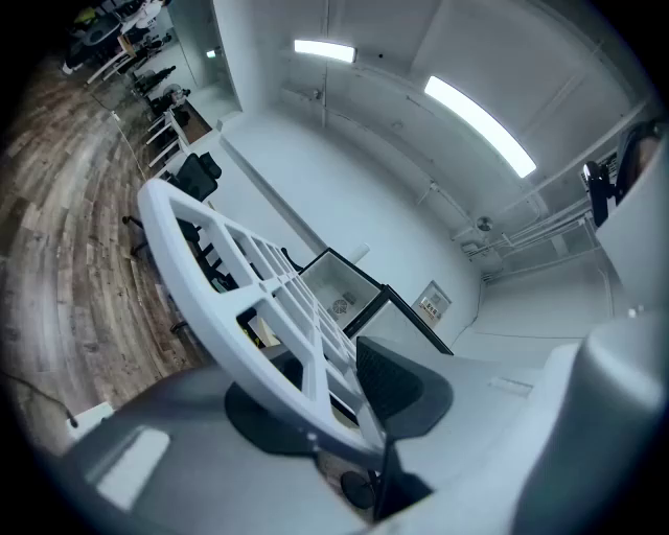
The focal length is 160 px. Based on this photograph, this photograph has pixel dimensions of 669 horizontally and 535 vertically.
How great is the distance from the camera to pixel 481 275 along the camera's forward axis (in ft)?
6.42

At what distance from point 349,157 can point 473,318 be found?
3113 mm

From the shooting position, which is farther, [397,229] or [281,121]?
[281,121]

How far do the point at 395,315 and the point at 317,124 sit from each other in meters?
3.46

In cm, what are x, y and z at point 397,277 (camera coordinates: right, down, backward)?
(76.7, 16.0, -188.4)

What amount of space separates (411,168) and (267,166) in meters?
2.18

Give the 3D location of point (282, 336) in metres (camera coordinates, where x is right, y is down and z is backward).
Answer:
(-0.024, 0.033, -0.067)

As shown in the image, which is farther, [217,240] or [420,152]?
[420,152]

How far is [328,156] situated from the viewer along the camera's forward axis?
2.24m

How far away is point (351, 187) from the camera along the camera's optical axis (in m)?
2.13

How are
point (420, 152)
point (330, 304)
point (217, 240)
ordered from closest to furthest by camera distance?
1. point (217, 240)
2. point (330, 304)
3. point (420, 152)

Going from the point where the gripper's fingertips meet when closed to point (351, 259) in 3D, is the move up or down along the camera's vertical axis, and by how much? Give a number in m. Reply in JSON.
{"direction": "up", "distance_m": 0.080}

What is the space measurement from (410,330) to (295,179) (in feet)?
7.74

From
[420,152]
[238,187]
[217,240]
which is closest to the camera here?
[217,240]

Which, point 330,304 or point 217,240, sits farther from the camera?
point 330,304

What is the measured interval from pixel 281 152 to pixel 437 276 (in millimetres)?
3064

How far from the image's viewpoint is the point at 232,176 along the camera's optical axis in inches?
85.75

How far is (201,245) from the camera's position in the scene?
184.0cm

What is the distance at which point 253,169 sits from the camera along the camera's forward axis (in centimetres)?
217.6

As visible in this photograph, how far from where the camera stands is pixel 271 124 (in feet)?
7.83

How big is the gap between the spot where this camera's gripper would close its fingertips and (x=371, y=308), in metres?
0.45

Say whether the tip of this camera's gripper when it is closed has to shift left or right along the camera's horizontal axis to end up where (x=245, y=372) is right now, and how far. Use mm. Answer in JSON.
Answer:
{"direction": "left", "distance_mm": 35}

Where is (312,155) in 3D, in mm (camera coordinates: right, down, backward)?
(-384, -1765, -2234)

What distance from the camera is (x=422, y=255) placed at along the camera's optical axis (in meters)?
1.96

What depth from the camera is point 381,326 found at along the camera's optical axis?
0.52 m

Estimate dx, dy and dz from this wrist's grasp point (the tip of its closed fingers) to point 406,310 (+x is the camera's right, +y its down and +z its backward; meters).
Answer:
(0.247, 0.115, -0.425)

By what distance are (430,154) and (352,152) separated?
1.22 m
